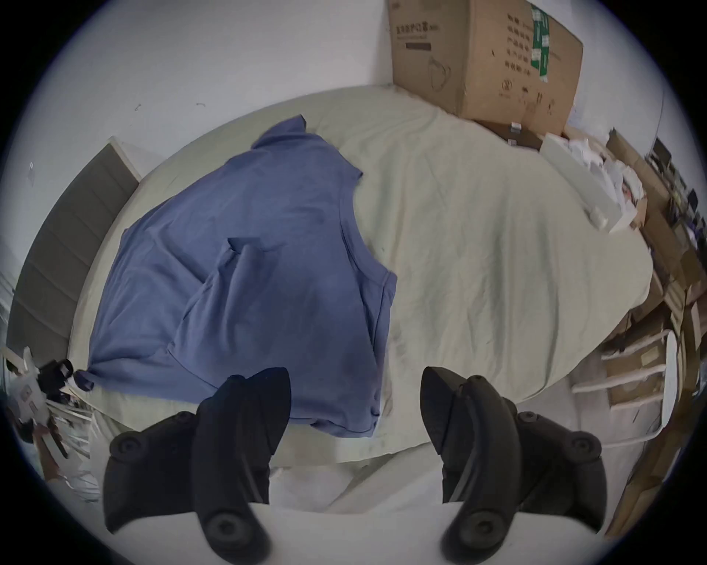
In this image, the depth of the point at (457, 310) is roughly 18cm.
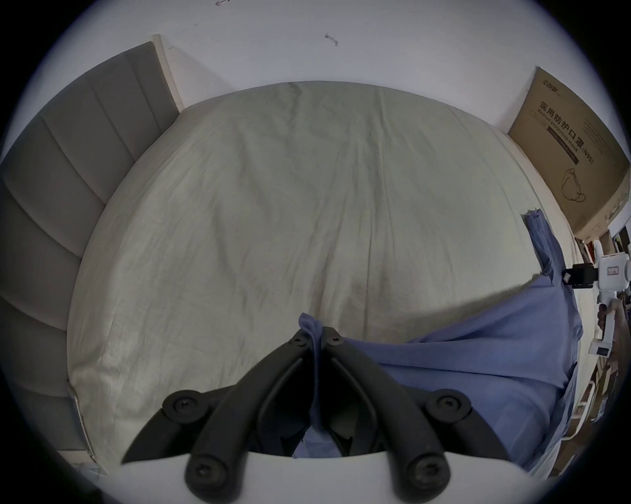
In this image, the depth of the point at (214, 169) is roughly 24cm.
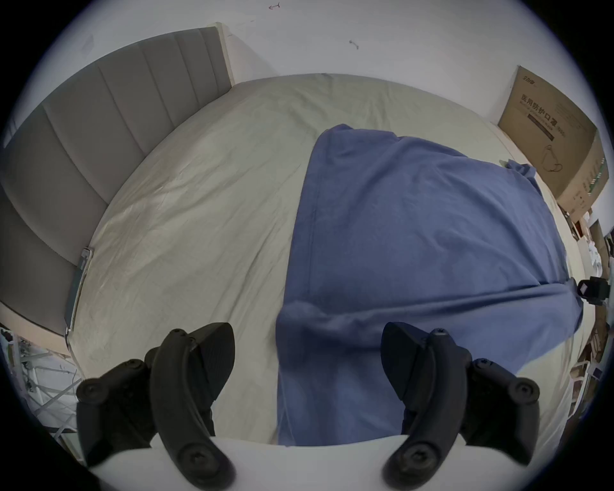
In this image, the depth of the point at (176, 215) is roughly 19cm.
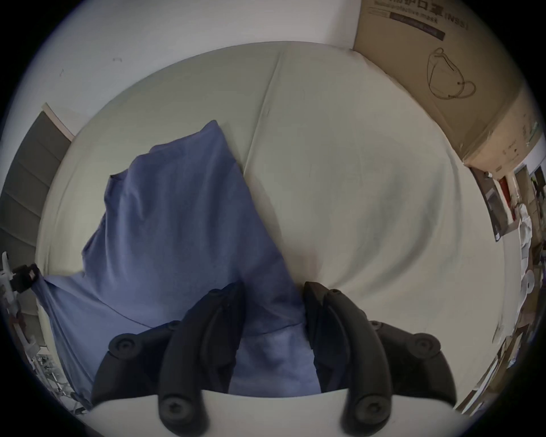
In this image, the depth of the point at (333, 90) is roughly 18cm.
